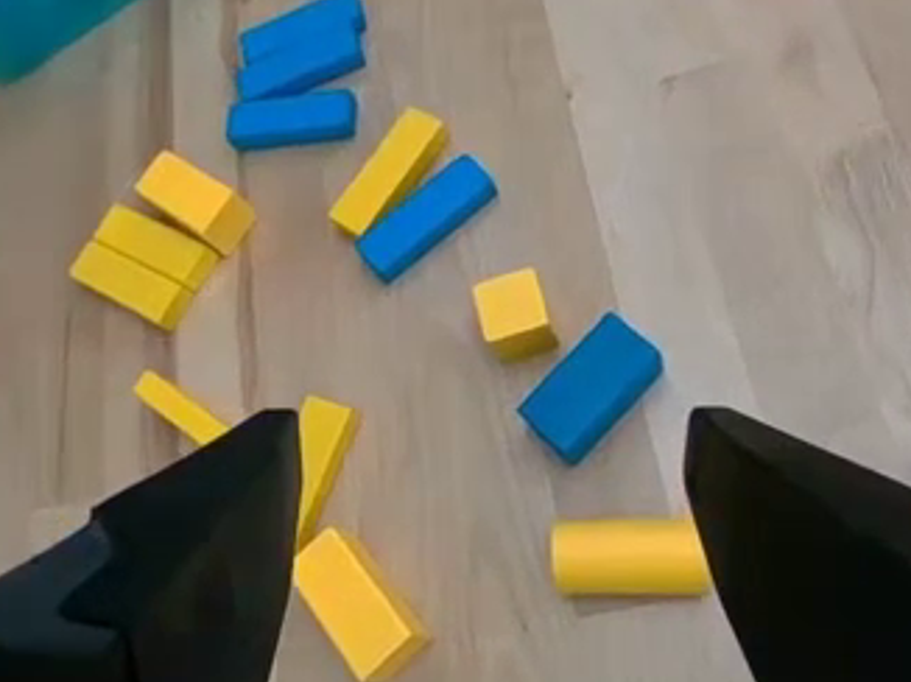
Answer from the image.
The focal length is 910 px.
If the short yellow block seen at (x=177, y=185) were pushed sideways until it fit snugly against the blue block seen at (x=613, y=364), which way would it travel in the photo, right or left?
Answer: right
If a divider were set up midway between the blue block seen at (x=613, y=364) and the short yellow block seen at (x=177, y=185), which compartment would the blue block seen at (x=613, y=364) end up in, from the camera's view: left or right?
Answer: right
